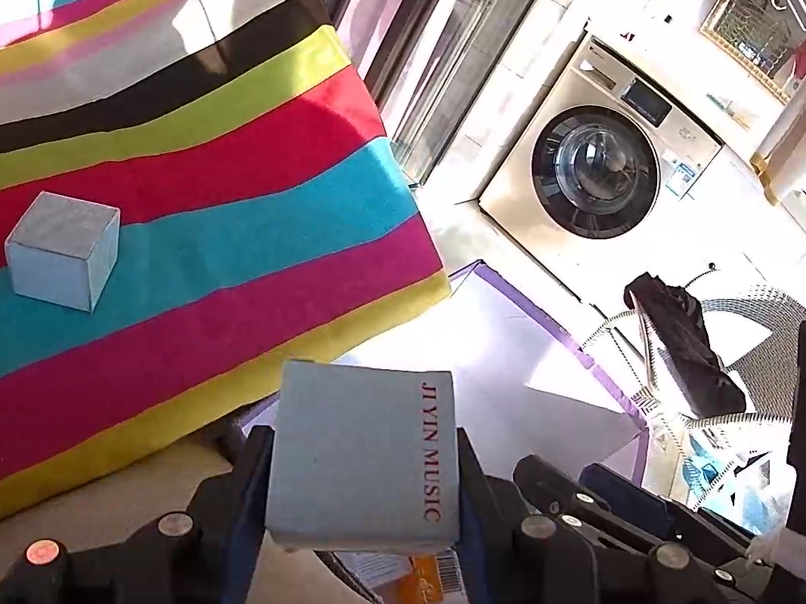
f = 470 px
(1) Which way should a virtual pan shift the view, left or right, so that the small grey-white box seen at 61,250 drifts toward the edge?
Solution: right
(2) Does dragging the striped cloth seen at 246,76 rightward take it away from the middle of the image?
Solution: no
